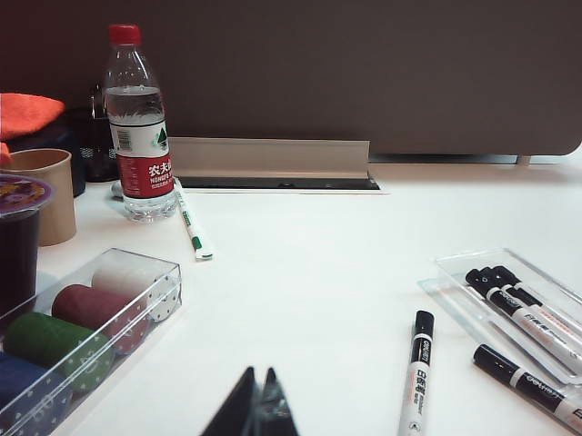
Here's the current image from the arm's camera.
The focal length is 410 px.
> To center the gripper on the tan cup, go left or right?
left
> The thin white pen at pixel (203,252), left or right of the fingertips, and how much in millimeters? No need to be exact.
100 millimeters left
> gripper pushed 270 millimeters where it points... still short of the tan cup? Reply YES or NO.
YES
> does the bottle fall within 300 millimeters of gripper tips
Reply YES or NO.
NO
> Along the line the hand is pointing, how far ahead of the fingertips does the thin white pen at pixel (203,252) lie in millimeters? No need to be exact.
roughly 319 millimeters
